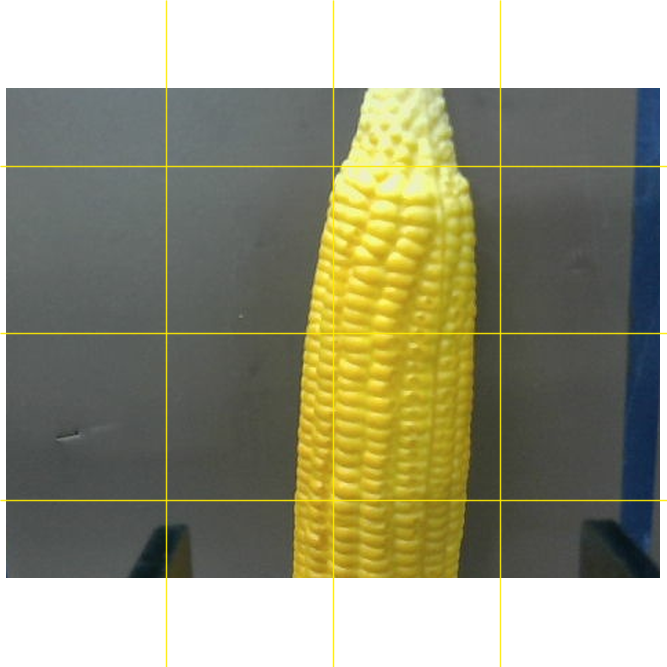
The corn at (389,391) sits 3.7 centimeters from the gripper's fingertips.
